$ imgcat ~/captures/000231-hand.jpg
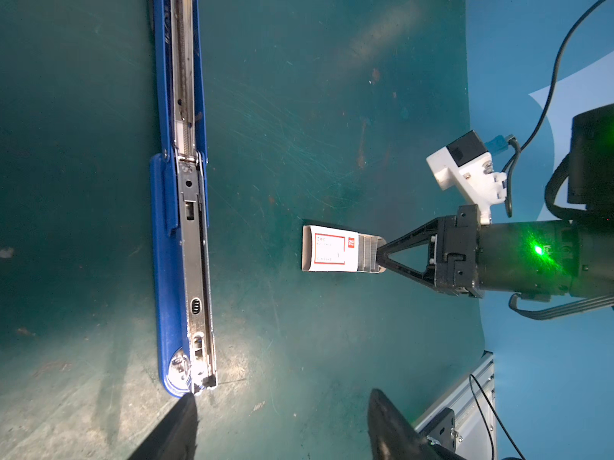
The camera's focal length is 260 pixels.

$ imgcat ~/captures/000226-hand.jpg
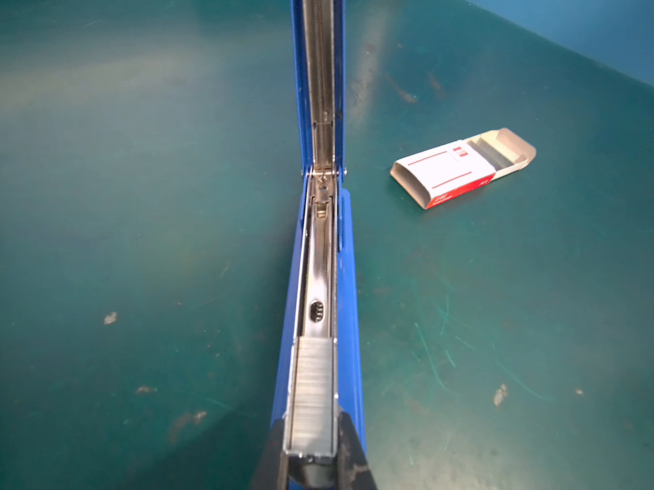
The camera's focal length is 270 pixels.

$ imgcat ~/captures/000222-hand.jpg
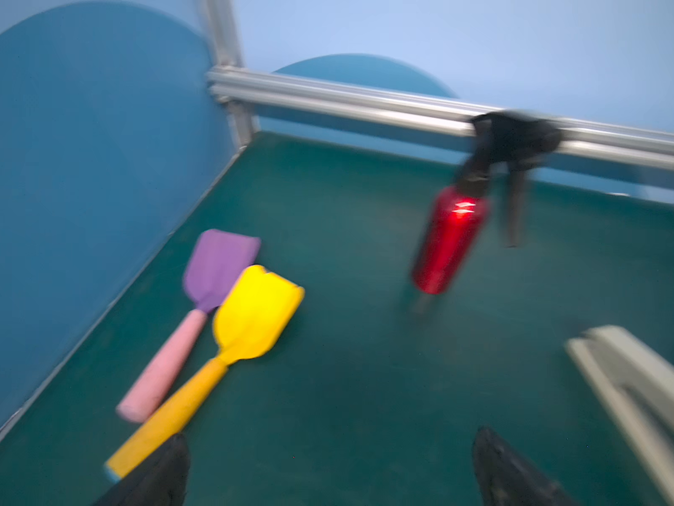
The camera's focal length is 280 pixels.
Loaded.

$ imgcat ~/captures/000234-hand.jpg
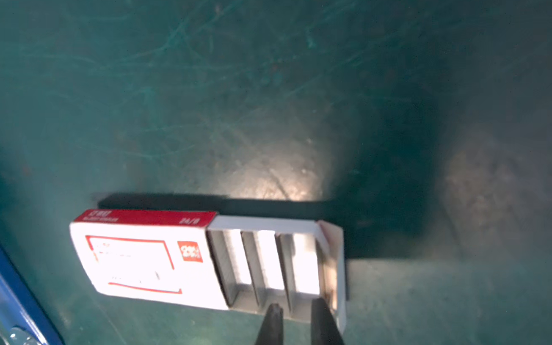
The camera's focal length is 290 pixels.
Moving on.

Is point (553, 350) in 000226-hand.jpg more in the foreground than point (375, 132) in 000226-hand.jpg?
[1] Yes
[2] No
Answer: [1] Yes
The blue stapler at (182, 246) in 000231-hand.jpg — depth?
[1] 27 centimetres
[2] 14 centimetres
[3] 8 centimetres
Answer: [2] 14 centimetres
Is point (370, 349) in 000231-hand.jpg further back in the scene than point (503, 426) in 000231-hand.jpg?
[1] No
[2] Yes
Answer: [1] No
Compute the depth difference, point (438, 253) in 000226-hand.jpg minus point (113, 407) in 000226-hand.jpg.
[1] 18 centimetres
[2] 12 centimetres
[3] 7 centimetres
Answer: [3] 7 centimetres
